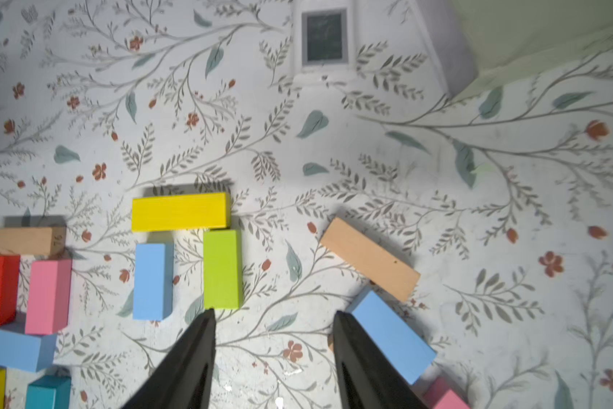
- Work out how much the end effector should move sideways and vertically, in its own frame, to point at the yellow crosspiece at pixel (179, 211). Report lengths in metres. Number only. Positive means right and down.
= -0.088, 0.027
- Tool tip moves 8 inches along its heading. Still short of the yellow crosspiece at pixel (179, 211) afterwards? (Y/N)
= N
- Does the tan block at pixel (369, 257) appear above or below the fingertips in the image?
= above
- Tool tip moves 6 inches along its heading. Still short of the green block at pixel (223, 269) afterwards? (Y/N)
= N
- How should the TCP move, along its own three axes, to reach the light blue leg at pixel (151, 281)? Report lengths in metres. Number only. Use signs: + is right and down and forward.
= -0.111, 0.075, 0.092
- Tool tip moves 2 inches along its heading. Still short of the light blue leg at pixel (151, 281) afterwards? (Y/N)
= Y
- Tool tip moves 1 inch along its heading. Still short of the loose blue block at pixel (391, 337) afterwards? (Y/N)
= Y
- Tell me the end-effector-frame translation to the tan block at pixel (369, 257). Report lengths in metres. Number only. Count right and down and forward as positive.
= 0.072, 0.044, 0.087
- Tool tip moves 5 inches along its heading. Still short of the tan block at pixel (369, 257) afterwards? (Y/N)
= N
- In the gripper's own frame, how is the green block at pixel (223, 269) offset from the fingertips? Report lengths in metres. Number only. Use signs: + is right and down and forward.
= -0.046, 0.061, 0.091
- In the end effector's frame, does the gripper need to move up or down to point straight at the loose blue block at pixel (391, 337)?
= down
